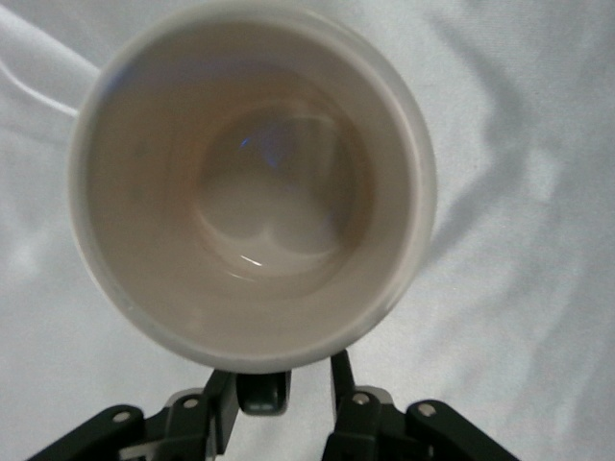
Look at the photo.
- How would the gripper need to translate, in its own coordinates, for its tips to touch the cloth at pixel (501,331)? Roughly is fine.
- 11 cm right, 1 cm up and 3 cm forward from the fingertips.
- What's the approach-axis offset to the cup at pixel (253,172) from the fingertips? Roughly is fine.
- I'd say 1 cm.
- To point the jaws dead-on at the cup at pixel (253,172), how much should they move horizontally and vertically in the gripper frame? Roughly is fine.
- The offset is 1 cm left and 9 cm up.
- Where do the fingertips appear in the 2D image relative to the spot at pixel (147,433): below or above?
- The fingertips appear above the spot at pixel (147,433) in the 2D image.
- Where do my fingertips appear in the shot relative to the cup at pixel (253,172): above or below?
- The fingertips appear below the cup at pixel (253,172) in the shot.
